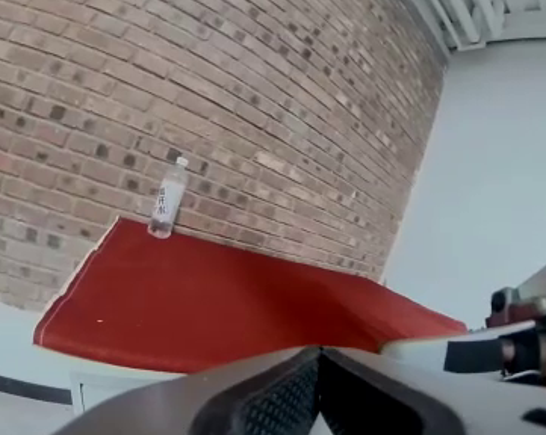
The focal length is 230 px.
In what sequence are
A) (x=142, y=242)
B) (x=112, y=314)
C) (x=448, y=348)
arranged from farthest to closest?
(x=142, y=242) > (x=112, y=314) > (x=448, y=348)

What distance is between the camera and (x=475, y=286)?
0.890 meters

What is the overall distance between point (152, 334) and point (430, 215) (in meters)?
1.509

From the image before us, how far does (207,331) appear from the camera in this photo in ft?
0.919

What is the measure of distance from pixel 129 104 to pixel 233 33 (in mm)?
415

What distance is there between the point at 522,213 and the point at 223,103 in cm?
149.8

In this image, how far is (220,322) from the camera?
31.4 centimetres

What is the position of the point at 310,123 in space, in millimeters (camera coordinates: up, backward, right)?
(394, -904, 147)

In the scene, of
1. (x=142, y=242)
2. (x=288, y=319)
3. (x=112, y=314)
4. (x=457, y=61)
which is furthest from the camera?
(x=457, y=61)

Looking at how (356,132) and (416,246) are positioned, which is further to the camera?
(416,246)

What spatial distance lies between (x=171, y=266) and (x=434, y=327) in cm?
81.2

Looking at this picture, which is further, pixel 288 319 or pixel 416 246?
pixel 416 246

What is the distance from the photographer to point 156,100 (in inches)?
25.31

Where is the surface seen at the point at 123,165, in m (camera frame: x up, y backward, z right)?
(0.158, -0.642, -0.450)

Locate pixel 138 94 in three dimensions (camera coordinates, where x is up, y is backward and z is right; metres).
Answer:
(0.366, -0.615, -0.410)

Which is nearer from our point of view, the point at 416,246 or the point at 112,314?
the point at 112,314

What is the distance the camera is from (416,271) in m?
1.202

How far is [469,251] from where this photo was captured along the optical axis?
3.183 feet

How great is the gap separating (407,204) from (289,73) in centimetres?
111.4

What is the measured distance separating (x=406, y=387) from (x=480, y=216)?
1438mm

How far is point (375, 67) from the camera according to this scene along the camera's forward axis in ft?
3.267

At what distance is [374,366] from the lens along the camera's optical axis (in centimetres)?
7.7

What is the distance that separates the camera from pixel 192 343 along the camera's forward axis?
24.4 centimetres
